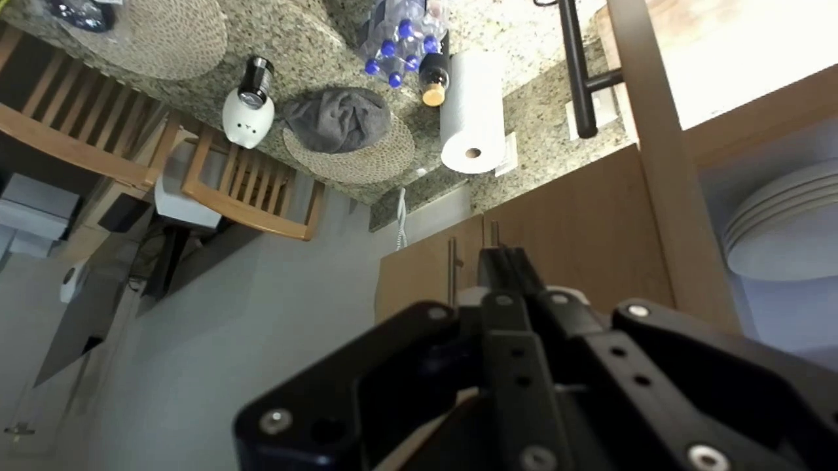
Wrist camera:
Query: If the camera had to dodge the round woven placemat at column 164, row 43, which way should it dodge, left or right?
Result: right
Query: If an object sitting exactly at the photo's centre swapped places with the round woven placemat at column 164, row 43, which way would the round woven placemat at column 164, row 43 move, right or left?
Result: right
